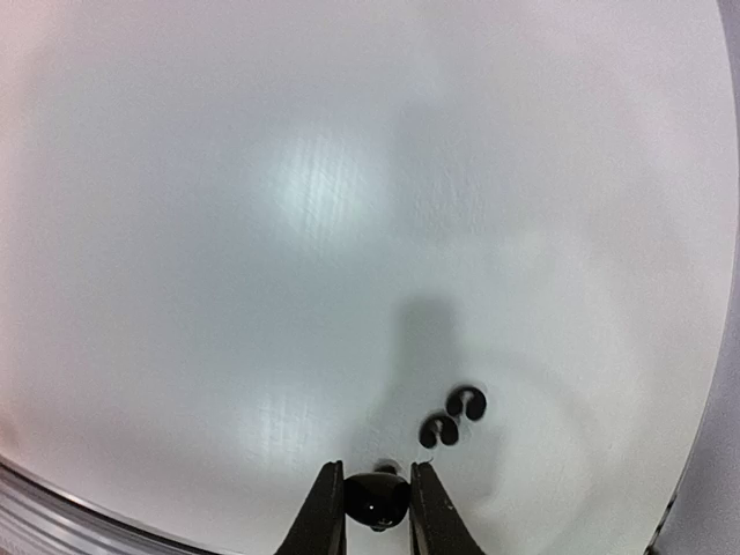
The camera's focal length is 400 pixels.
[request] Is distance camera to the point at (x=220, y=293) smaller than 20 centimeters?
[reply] No.
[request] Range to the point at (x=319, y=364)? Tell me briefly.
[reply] Roughly 25.1 centimeters from the viewpoint.
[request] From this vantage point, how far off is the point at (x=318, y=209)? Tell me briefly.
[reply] 24.5 centimeters.
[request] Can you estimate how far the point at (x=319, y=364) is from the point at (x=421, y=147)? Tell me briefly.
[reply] ~15.5 centimeters
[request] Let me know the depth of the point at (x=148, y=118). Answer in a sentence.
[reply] The camera is 23.9 centimeters from the point at (x=148, y=118).
